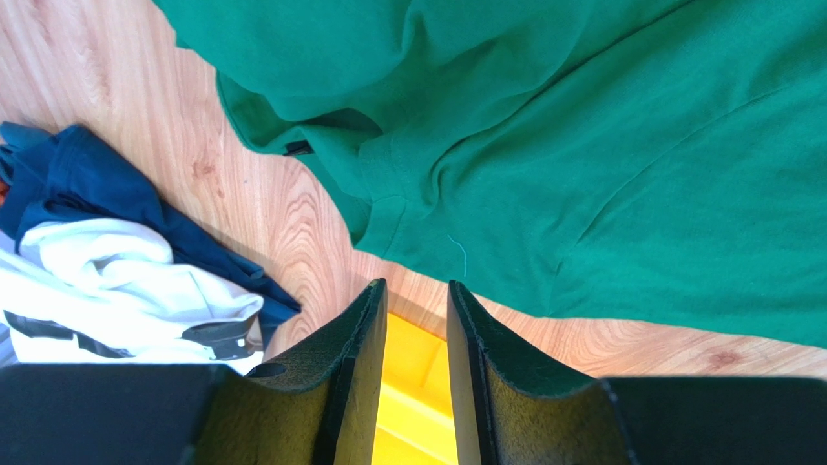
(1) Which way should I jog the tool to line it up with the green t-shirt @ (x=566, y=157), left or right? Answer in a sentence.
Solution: With the gripper as reference, the green t-shirt @ (x=566, y=157) sits to the right.
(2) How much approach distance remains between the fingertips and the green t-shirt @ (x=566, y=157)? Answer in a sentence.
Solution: Counting only the direction the gripper points, the green t-shirt @ (x=566, y=157) is ahead of the jaw tips by 6.2 centimeters.
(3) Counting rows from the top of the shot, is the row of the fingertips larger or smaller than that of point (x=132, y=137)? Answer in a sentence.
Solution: The row number is larger for the fingertips.
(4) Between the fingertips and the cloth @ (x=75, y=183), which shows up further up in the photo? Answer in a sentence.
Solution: In the photo, the cloth @ (x=75, y=183) appears further up.
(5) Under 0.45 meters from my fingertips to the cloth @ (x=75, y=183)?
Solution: yes
